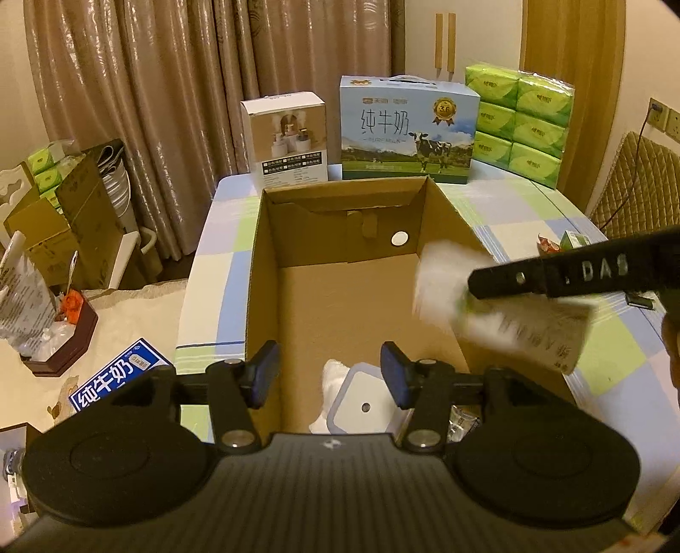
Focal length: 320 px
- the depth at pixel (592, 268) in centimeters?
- 10 cm
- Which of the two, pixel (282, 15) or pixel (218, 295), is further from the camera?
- pixel (282, 15)
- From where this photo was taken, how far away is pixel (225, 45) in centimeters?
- 103 cm
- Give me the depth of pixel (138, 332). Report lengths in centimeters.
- 69 cm
